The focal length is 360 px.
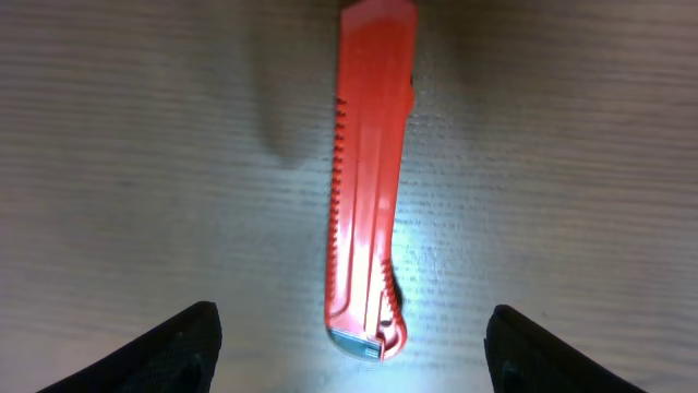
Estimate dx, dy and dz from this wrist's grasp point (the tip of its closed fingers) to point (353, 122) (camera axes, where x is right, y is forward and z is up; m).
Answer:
(0.002, 0.028, 0.059)

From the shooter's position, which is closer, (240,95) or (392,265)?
(240,95)

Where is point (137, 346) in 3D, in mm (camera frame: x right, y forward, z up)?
(-41, 67, -29)

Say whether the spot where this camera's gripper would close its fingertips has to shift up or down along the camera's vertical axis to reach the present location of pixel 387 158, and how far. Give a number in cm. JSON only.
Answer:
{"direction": "up", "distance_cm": 4.8}

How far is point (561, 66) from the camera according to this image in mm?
121

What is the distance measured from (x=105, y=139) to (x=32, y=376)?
164 mm

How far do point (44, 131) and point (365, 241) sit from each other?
13.4 centimetres

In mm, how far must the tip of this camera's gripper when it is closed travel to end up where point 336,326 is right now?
66

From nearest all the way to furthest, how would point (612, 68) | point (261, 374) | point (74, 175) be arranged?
point (612, 68)
point (74, 175)
point (261, 374)

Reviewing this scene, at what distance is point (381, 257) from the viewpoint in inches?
5.66

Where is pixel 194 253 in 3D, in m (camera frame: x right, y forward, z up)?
(-0.072, 0.161, -0.026)

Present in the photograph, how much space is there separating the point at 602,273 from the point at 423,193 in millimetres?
92

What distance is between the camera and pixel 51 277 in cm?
17.0

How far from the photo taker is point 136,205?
15.1cm

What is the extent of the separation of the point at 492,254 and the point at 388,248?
4.9cm

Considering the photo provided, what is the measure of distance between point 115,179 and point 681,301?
0.26 meters

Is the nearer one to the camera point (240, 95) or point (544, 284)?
point (240, 95)

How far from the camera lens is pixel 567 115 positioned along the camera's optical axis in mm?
128

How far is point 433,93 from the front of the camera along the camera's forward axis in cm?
12.7

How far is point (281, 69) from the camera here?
0.12 metres

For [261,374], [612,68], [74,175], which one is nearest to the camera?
[612,68]

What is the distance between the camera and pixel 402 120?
12.4 cm

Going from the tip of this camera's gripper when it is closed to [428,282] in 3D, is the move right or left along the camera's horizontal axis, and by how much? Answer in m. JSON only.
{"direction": "right", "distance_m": 0.036}

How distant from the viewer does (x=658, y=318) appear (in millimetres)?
168

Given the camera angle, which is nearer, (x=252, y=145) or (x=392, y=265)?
(x=252, y=145)

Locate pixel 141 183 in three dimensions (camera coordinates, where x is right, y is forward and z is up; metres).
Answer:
(-0.088, 0.147, 0.006)

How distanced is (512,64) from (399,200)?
64mm
